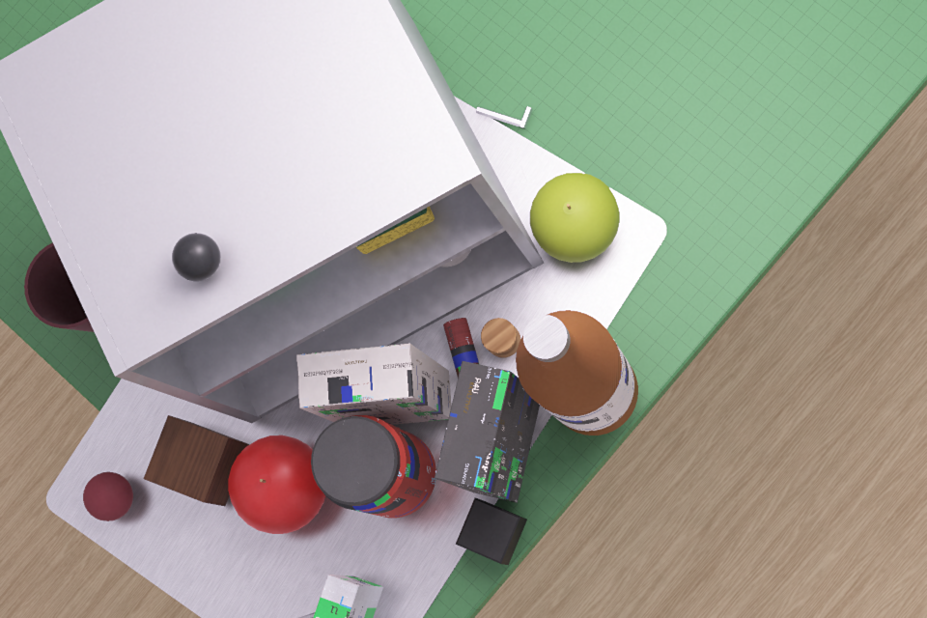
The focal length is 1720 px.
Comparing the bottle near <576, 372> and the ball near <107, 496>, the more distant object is the ball.
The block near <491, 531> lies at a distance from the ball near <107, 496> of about 1.1 ft.
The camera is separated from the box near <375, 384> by 4.4 ft.
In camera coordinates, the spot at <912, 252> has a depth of 7.8 ft.
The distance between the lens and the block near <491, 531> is 4.6 ft.
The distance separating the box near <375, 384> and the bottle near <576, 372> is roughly 0.6 ft.
